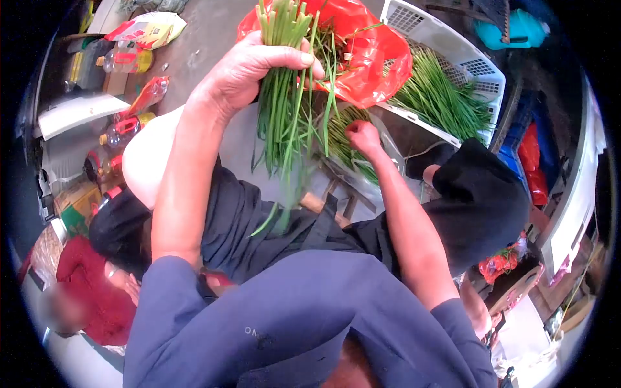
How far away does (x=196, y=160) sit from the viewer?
0.196m

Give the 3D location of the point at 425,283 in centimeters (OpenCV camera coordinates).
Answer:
(16.3, 11.9, 22.6)

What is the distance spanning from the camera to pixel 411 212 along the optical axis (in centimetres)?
30.3

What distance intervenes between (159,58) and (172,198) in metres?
0.751

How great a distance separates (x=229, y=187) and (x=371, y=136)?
0.313 meters

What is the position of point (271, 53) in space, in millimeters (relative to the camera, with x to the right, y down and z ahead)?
(-36, -139, 149)

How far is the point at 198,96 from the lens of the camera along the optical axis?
159 mm

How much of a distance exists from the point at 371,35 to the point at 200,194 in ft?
1.353

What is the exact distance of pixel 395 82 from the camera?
1.098 feet

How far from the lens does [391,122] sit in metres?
0.553

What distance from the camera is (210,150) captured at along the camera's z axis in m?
0.210

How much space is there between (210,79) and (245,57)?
0.041 m

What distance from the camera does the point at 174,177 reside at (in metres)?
0.187

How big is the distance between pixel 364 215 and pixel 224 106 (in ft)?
1.884

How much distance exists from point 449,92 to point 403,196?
1.465 ft

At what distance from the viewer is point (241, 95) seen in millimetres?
189

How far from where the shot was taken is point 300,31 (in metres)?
0.145

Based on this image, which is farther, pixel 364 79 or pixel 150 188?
pixel 364 79

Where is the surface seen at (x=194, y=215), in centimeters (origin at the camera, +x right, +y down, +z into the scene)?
(-14.7, 2.1, 22.4)
